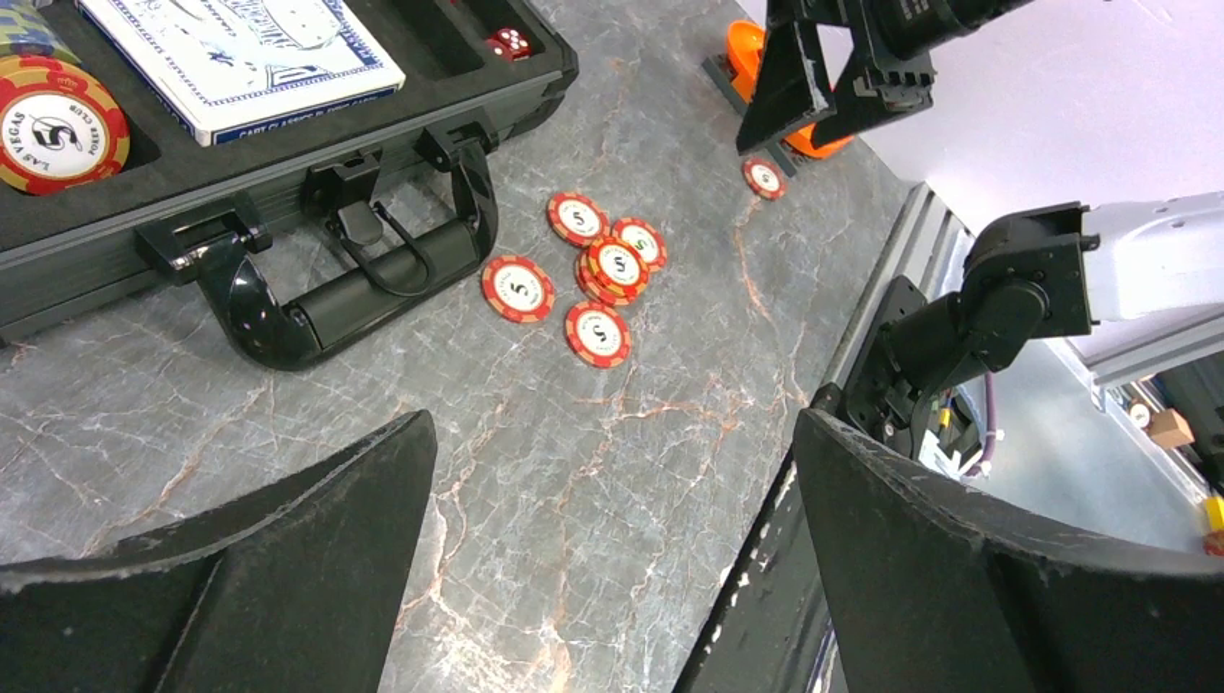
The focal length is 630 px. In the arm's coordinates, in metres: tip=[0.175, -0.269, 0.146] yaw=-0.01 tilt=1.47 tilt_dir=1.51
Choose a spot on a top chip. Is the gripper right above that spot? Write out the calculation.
Top chip: at (575, 215)
Where the gripper would land: (445, 556)
Offset right in the picture ≈ 0.044 m
Offset up in the picture ≈ 0.199 m
Picture right, in the arm's axes = (cos(yaw), sin(yaw)) = (cos(-0.01), sin(-0.01)) = (1.000, -0.010)
Picture up, in the arm's axes = (-sin(yaw), cos(yaw)) = (0.010, 1.000)
Move = offset right × picture right + offset up × picture up = 0.044 × (1.000, -0.010) + 0.199 × (0.010, 1.000) = (0.046, 0.199) m
Target = tip + move = (0.175, -0.269) + (0.046, 0.199) = (0.221, -0.070) m
Distance to move = √(0.046² + 0.199²) = 0.204 m
Lined up (within 0.02 m)? 0.204 ≥ 0.02, so no
